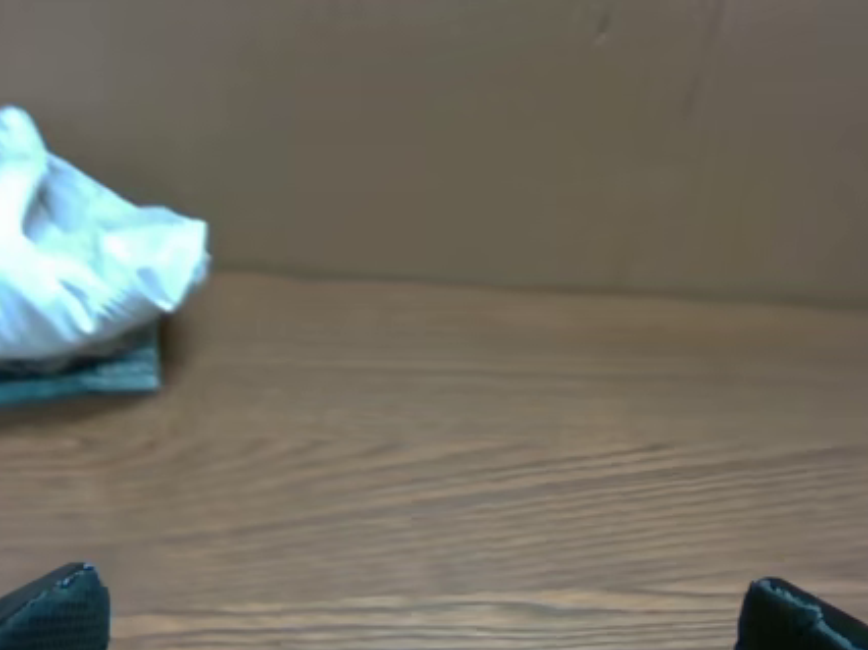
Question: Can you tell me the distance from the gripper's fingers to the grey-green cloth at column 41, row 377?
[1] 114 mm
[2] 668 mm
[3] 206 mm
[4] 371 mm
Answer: 4

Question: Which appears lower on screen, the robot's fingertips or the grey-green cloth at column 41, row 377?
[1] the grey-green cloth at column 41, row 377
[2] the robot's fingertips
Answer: 2

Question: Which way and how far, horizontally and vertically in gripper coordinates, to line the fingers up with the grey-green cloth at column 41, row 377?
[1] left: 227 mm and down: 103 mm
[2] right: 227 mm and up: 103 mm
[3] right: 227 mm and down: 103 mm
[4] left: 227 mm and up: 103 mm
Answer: 1

